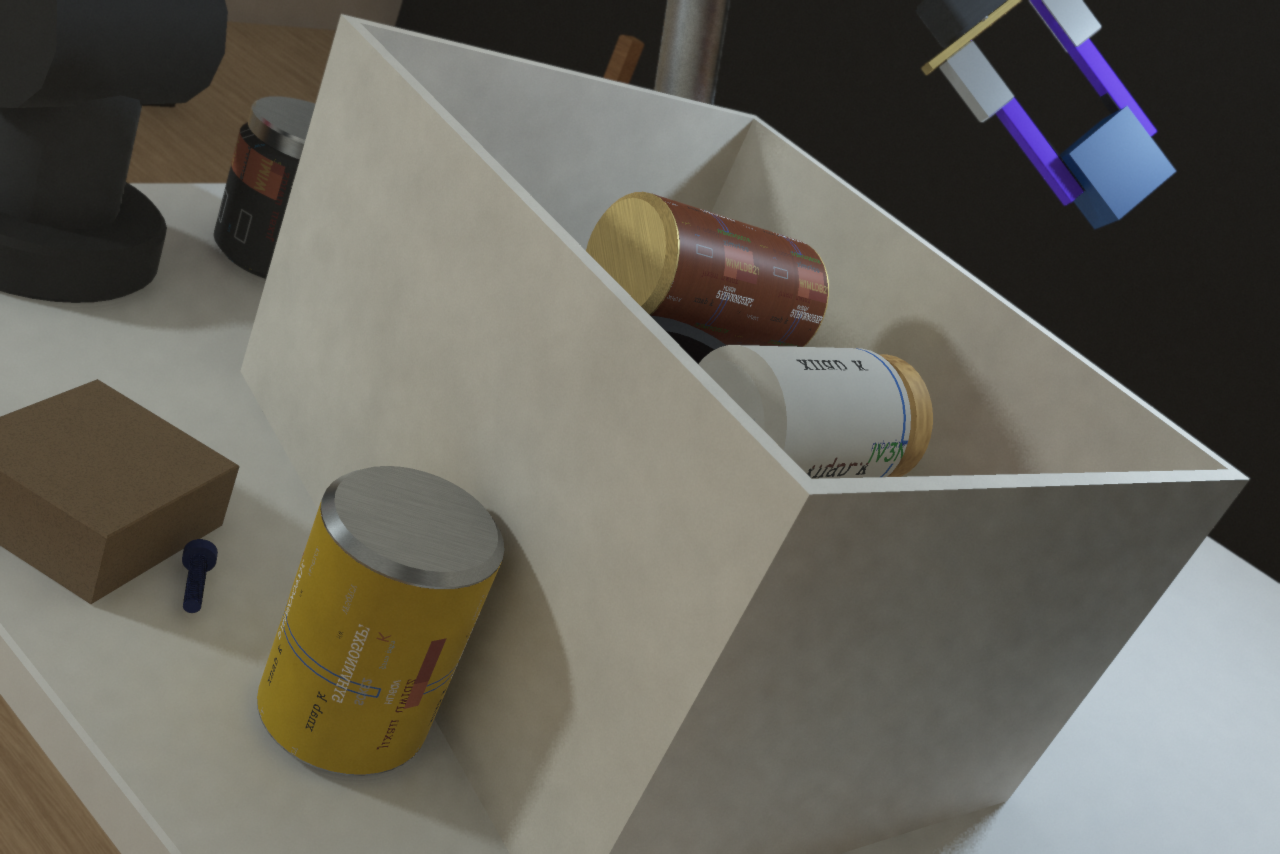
Question: Range to the bolt located at (197, 568) in mm? No need to be exact.
Answer: 554 millimeters

Question: State how much farther from the camera the block located at (1115, 167) is than the box located at (104, 488). [mm] No need to be exact.
Answer: 261 millimeters

Question: For the log: distance between the can located at (712, 271) and the bolt located at (197, 568) in mm? No need to be exact.
Answer: 274 millimeters

Question: Is it more than 1000 millimeters from the camera to the can located at (712, 271)? Reply YES or NO.
Answer: NO

